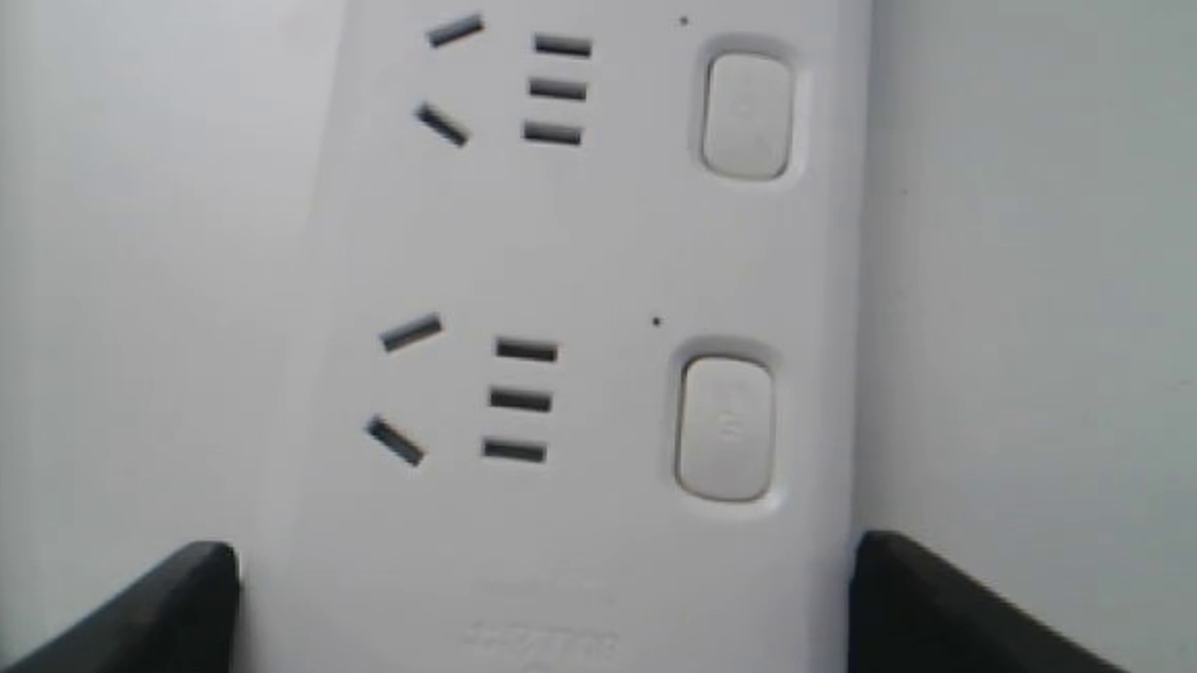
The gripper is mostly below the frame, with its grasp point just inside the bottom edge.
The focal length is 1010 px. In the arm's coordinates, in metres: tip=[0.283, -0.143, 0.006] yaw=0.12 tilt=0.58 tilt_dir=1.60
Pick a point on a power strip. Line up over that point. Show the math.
Power strip: at (578, 574)
Spot straight below the gripper: (547, 652)
Error right in the picture ≈ 0.003 m
Error up in the picture ≈ 0.009 m
Picture right, in the arm's axes = (cos(yaw), sin(yaw)) = (cos(0.12), sin(0.12)) = (0.993, 0.120)
Picture up, in the arm's axes = (-sin(yaw), cos(yaw)) = (-0.120, 0.993)
Move = error right × picture right + error up × picture up = 0.003 × (0.993, 0.120) + 0.009 × (-0.120, 0.993) = (0.002, 0.009) m
Goal = tip + move = (0.283, -0.143) + (0.002, 0.009) = (0.285, -0.134) m
Distance to move = √(0.002² + 0.009²) = 0.009 m
Lined up before moving (within 0.02 m)? 0.009 < 0.02, so yes
